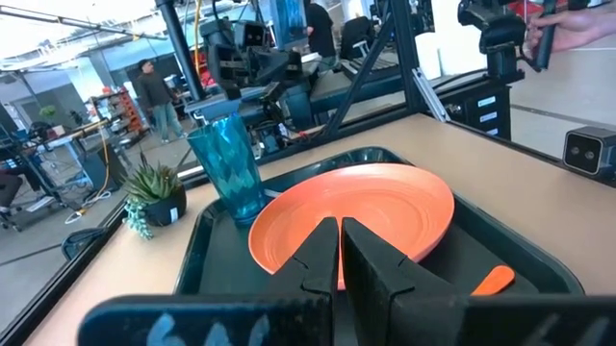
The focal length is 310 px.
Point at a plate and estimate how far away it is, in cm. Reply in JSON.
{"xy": [392, 195], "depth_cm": 45.1}
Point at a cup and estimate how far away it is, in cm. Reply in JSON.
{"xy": [218, 142], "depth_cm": 48.4}
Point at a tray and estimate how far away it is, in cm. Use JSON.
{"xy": [479, 245], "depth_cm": 33.3}
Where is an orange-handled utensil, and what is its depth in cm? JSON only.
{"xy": [501, 275], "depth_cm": 28.7}
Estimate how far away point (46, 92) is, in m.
4.512
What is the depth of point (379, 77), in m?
1.015
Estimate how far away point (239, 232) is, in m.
0.523
